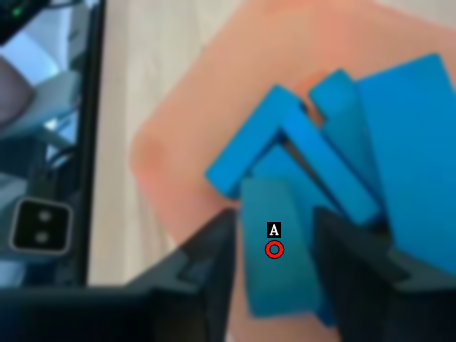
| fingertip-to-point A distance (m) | 0.009 |
